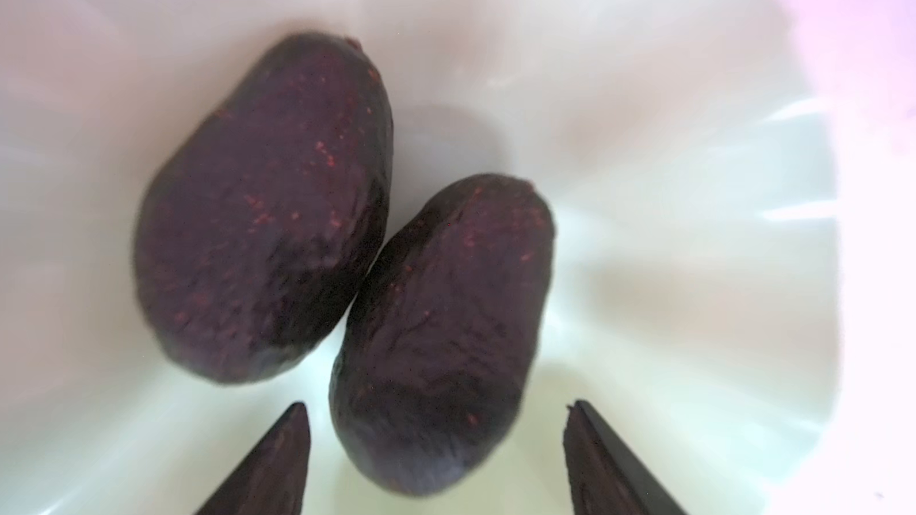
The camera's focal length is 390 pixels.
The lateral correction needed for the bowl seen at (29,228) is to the left.
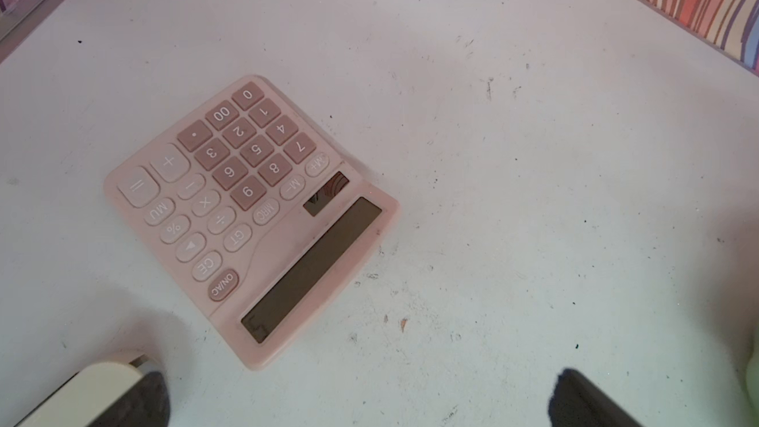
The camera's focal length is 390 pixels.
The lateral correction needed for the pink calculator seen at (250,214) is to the left.
